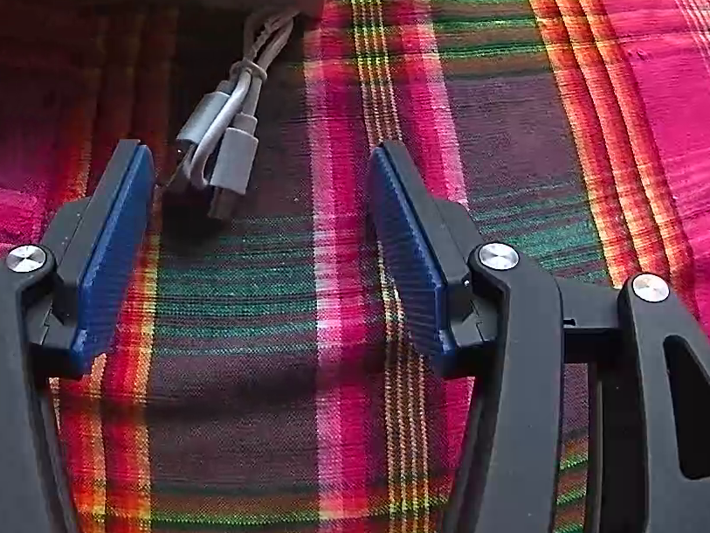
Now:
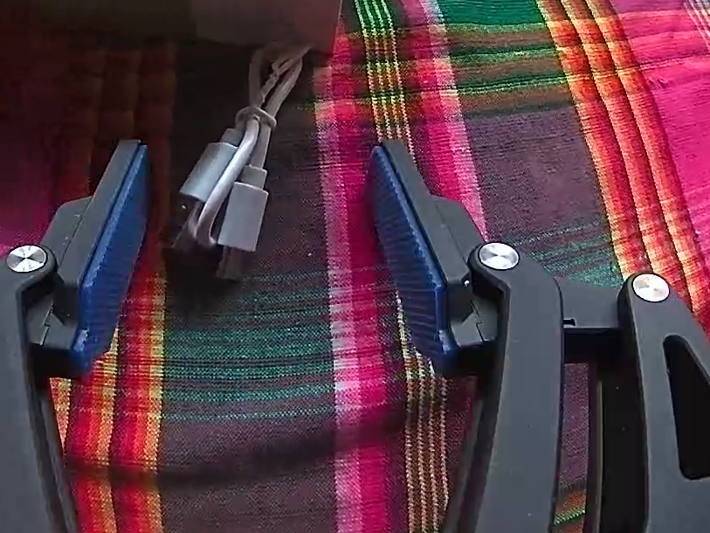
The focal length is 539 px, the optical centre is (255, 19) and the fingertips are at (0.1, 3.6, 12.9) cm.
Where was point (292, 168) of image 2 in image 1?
[281, 122]
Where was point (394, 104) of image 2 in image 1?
[378, 65]
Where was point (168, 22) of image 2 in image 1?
out of view
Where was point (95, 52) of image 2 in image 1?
[101, 15]
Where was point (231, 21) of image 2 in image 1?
out of view
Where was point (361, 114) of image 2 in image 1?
[347, 73]
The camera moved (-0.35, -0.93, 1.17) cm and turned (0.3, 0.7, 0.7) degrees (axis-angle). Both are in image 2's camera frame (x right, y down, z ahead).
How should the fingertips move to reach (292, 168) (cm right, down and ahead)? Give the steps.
Same point in image 1: (281, 122)
Lens distortion: too large to triangulate
Estimated depth ~ 12.7 cm
Right of the camera = (x - centre x) * depth / focal length = (292 - 255) * 12.7 / 539 = 0.9 cm
Down from the camera = (y - centre y) * depth / focal length = (168 - 19) * 12.7 / 539 = 3.5 cm
From the fingertips = (right, down, depth) - fingertips = (0.9, 3.5, 12.7) - (0.1, 3.6, 12.9) = (0.8, -0.1, -0.2) cm
Is that point where the fingertips would close? yes
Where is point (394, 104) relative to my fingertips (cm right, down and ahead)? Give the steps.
Same point in image 1: (378, 65)
Lens distortion: small
With the camera's turn undone = (378, 65) rotated by (-0.3, -0.7, -0.7) degrees = (372, 66)
Disparity in y = 66 - 104 = -38 px
Pixels from centre = 66 - 19 = 47 px
Depth = (focal length * move down - pixels from centre * move ahead) / disparity = (539 * (-0.93) - 47 * 1.17) / (-38) = (-501.27 - 54.99) / (-38) = -556.26 / (-38) = 14.6 cm
Right of the camera ~ 3.9 cm
Down from the camera ~ 2.4 cm
From the fingertips = (right, down, depth) - fingertips = (3.9, 2.4, 14.6) - (0.1, 3.6, 12.9) = (3.8, -1.2, 1.7) cm
Is that point where the fingertips would close? no
